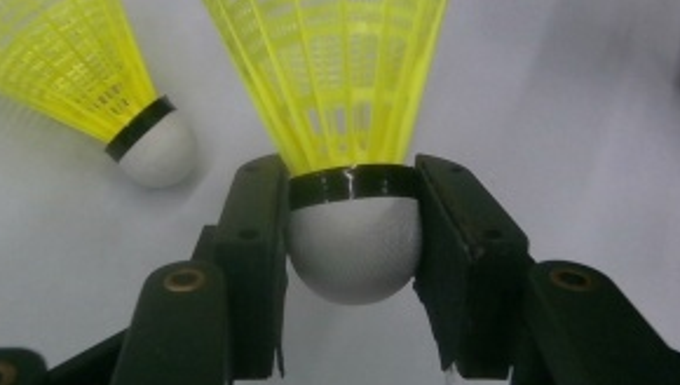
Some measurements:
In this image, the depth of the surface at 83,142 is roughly 0.17 meters.
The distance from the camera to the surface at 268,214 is 0.08 meters.
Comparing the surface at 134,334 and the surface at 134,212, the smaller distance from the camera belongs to the surface at 134,334.
